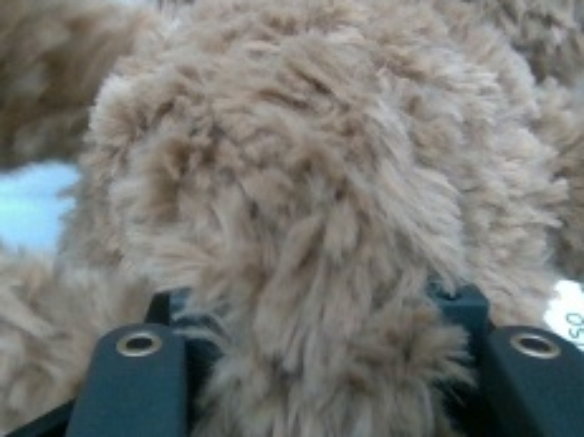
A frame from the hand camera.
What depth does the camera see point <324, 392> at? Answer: 0.071 m
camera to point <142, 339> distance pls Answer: 0.072 m
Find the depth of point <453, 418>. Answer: 0.074 m
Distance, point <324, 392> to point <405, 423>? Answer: 0.011 m
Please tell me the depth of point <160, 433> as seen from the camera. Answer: 0.055 m
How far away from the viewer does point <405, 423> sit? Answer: 0.071 m
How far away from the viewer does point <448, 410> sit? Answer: 0.074 m
